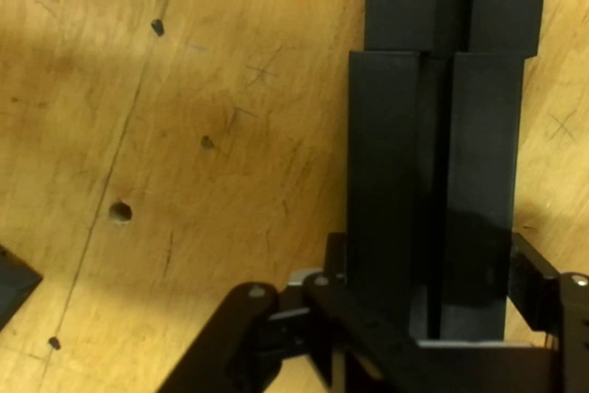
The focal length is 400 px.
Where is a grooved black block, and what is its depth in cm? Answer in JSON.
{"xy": [488, 74], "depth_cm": 14.2}
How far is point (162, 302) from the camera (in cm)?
17.8
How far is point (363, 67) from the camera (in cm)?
14.1
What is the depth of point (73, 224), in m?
0.17
